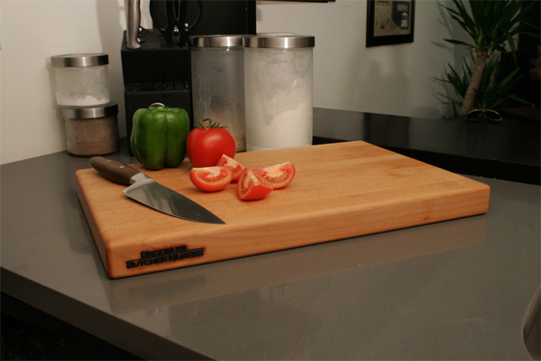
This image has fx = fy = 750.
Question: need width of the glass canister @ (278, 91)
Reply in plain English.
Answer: About 0.13 metres.

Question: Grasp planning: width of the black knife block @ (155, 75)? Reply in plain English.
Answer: About 0.13 metres across.

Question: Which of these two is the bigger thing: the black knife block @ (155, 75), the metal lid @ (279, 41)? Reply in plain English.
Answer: my pick is the black knife block

